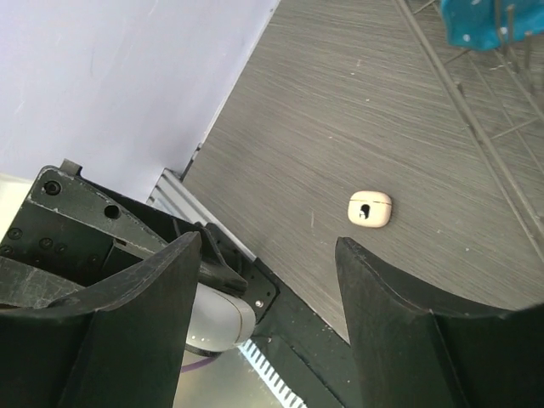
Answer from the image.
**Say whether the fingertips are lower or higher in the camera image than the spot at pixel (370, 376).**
Higher.

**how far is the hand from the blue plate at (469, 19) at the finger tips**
About 291 mm.

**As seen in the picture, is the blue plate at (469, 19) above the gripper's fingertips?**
Yes.

